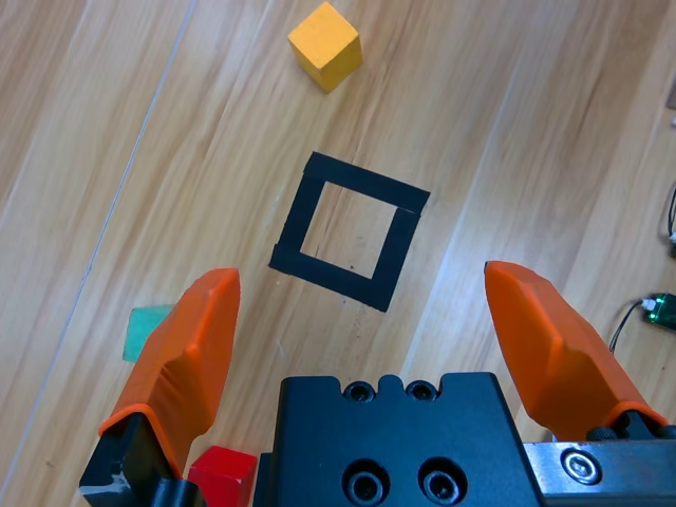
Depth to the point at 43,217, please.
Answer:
about 37.4 cm
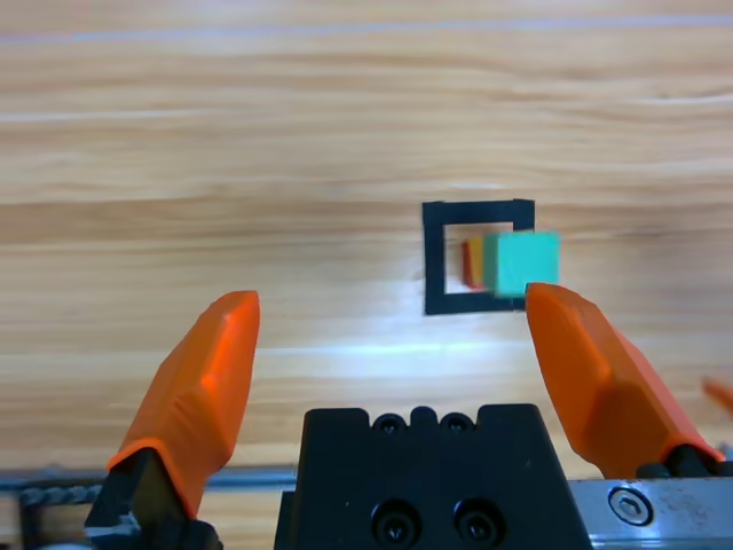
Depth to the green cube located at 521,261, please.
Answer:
about 31.9 cm
